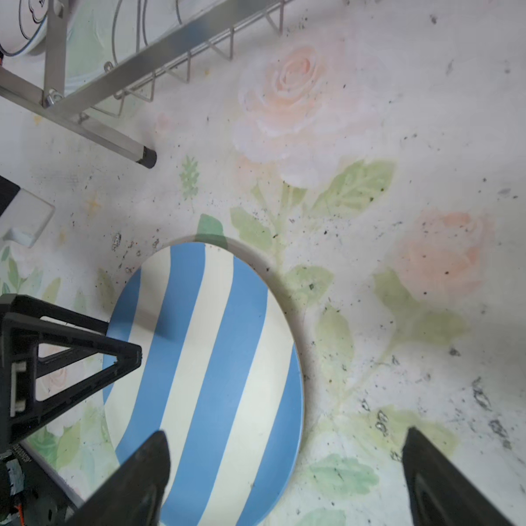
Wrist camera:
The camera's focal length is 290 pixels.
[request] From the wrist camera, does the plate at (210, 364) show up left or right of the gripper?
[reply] left
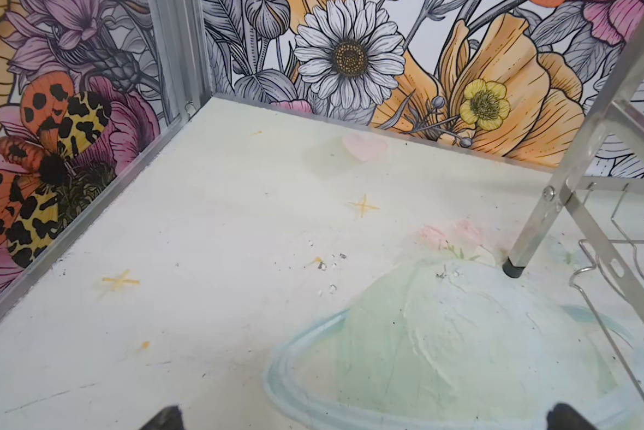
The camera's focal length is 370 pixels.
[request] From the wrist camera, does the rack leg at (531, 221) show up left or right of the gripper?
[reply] right
